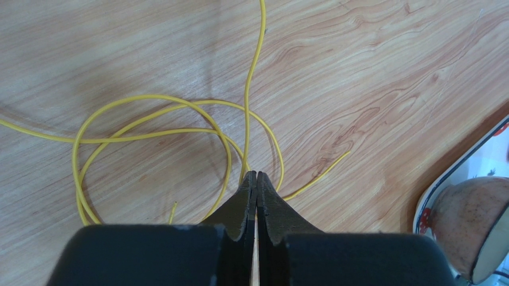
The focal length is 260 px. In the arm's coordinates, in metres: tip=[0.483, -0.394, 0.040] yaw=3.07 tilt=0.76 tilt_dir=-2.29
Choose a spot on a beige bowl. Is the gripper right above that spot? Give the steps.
Beige bowl: at (469, 217)
Going straight down, the gripper lands at: (242, 167)
Error right in the image ≈ 0.245 m
Error up in the image ≈ -0.086 m
Image right, in the arm's axes = (cos(yaw), sin(yaw)) = (cos(3.07), sin(3.07)) = (-0.997, 0.072)
Image up, in the arm's axes = (-sin(yaw), cos(yaw)) = (-0.072, -0.997)
Move = error right × image right + error up × image up = 0.245 × (-0.997, 0.072) + (-0.086) × (-0.072, -0.997) = (-0.238, 0.103) m
Goal = tip + move = (0.483, -0.394) + (-0.238, 0.103) = (0.245, -0.291) m
Length of the move = √((-0.238)² + 0.103²) = 0.259 m
Lined up (within 0.02 m)? 0.259 ≥ 0.02, so no
